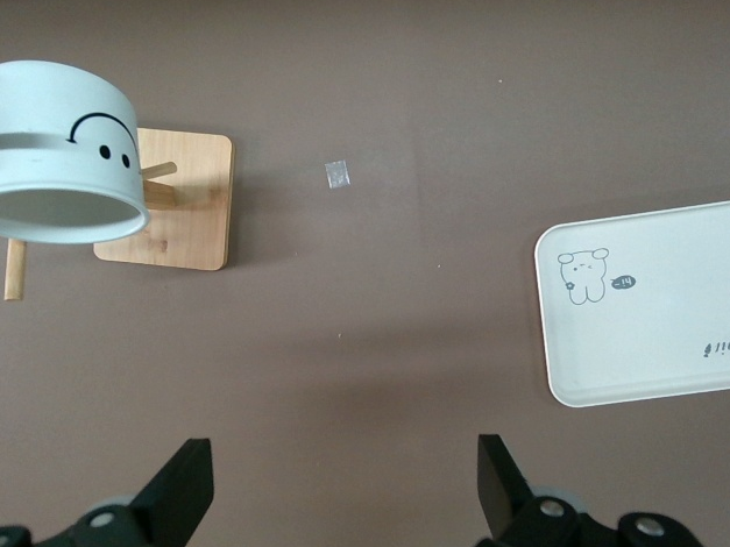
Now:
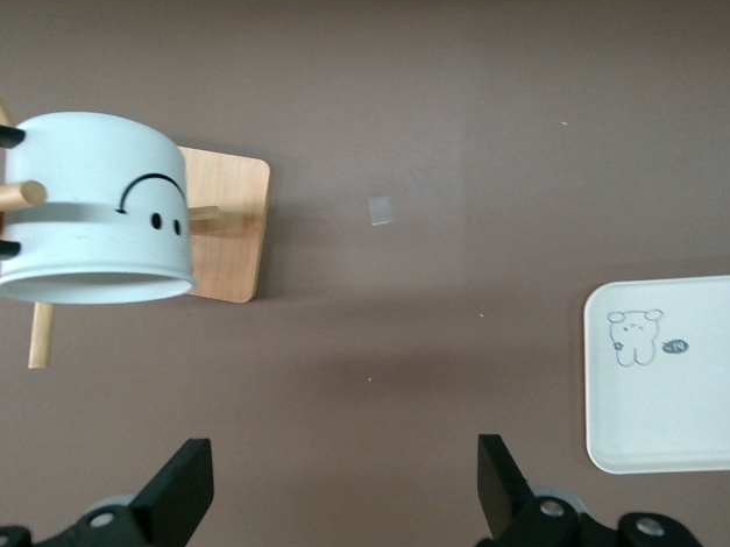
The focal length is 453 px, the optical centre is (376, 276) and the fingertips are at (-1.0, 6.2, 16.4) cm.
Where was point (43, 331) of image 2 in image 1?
[16, 268]
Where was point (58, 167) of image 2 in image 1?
[12, 103]
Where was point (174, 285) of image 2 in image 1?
[132, 224]
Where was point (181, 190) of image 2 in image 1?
[128, 131]
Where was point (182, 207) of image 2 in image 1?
[130, 146]
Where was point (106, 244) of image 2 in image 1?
[59, 167]
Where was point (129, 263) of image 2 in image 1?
[81, 183]
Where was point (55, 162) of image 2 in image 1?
[9, 99]
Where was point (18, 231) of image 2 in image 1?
out of view
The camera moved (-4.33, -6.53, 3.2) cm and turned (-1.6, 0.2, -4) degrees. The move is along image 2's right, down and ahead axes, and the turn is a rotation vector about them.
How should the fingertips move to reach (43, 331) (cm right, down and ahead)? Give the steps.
Match in image 1: (16, 268)
Lens distortion: small
With the camera's turn undone = (16, 268) rotated by (1.6, -0.2, 4) degrees = (15, 230)
Shift in y = 230 - 331 = -101 px
Pixels from centre = 230 - 276 = -46 px
Depth = (focal length · move down - pixels from centre · move ahead) / shift = (453 · (-6.53) - (-46) · 3.2) / (-101) = (-2958.09 - (-147.2)) / (-101) = -2810.89 / (-101) = 27.8 cm
Right of the camera ≈ -20.7 cm
Down from the camera ≈ 3.4 cm
Offset = (right, down, depth) - fingertips = (-20.7, 3.4, 27.8) - (-1.0, 6.2, 16.4) = (-19.7, -2.8, 11.4) cm
Between the fingers? no
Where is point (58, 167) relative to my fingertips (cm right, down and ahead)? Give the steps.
Match in image 1: (12, 103)
Lens distortion: small
With the camera's turn undone = (12, 103) rotated by (1.6, -0.2, 4) degrees = (19, 62)
Shift in y = 62 - 167 = -105 px
Pixels from centre = 62 - 276 = -214 px
Depth = (focal length · move down - pixels from centre · move ahead) / shift = (453 · (-6.53) - (-214) · 3.2) / (-105) = (-2958.09 - (-684.8)) / (-105) = -2273.29 / (-105) = 21.7 cm
Right of the camera ≈ -15.4 cm
Down from the camera ≈ -5.3 cm
Offset = (right, down, depth) - fingertips = (-15.4, -5.3, 21.7) - (-1.0, 6.2, 16.4) = (-14.4, -11.5, 5.3) cm
Between the fingers? no
